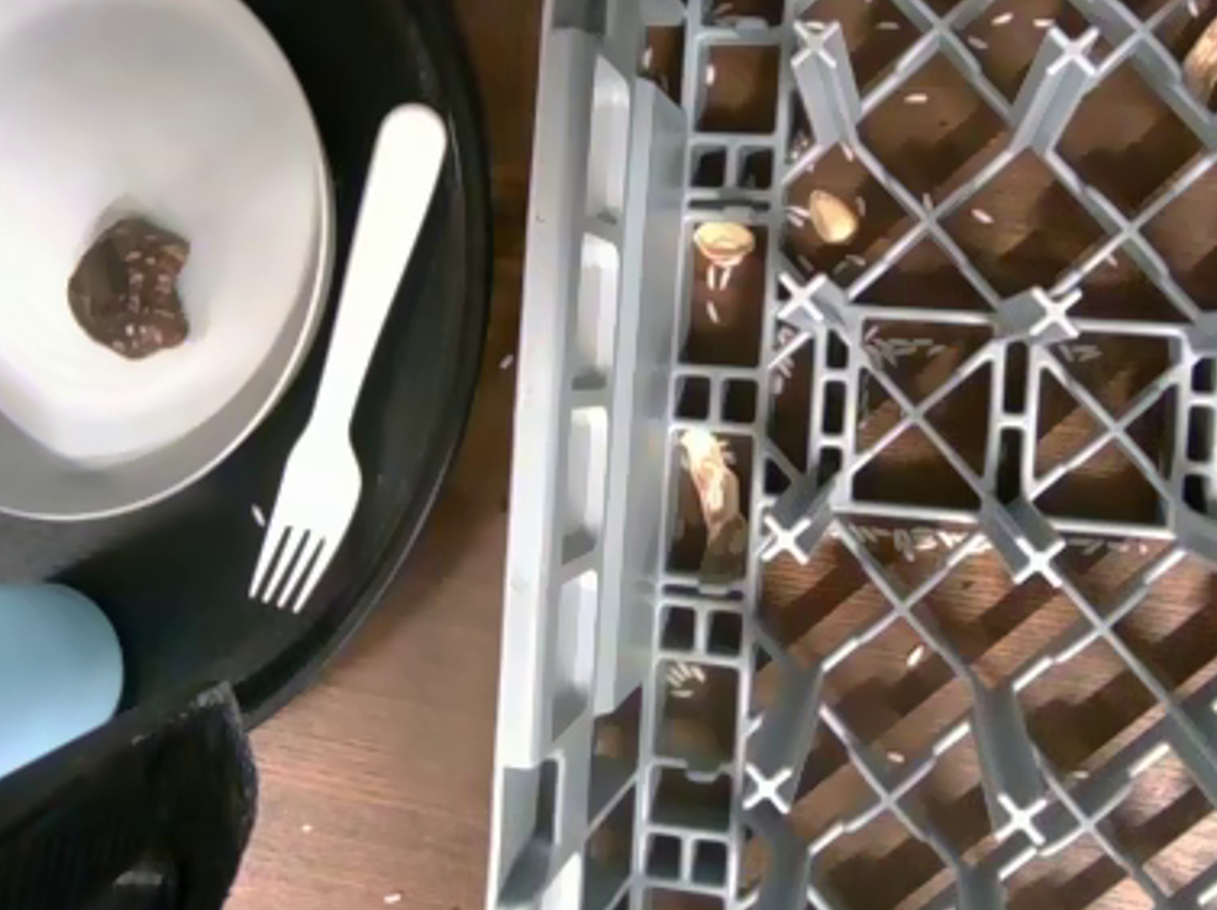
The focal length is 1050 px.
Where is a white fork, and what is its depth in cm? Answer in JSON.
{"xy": [324, 482], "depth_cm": 32.8}
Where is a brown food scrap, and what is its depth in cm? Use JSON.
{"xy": [124, 279], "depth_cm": 33.6}
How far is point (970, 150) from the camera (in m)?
0.307
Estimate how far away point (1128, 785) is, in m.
0.284
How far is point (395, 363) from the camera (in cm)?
32.7
